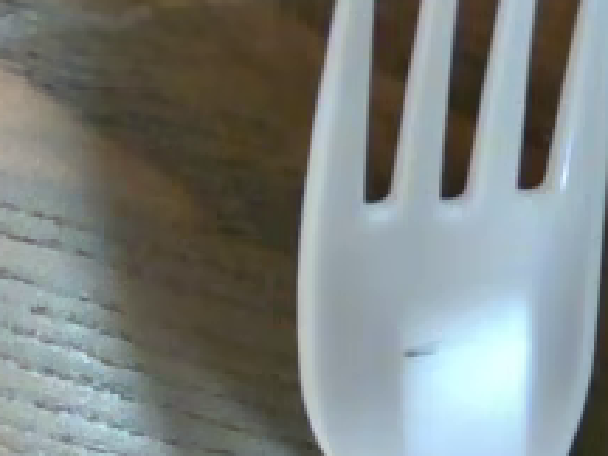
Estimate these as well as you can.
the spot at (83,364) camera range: 9.0 centimetres.
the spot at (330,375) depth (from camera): 8.1 centimetres.
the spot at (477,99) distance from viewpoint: 7.3 centimetres.
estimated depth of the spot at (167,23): 7.5 centimetres.
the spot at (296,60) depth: 7.4 centimetres.
